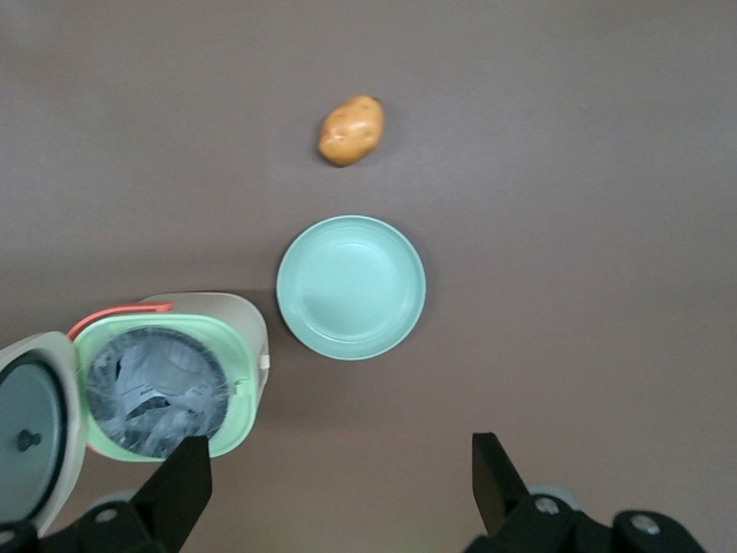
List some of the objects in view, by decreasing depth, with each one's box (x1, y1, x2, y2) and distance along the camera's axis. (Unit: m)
light blue plate: [276, 215, 426, 361], 0.619 m
brown potato: [318, 96, 385, 166], 0.542 m

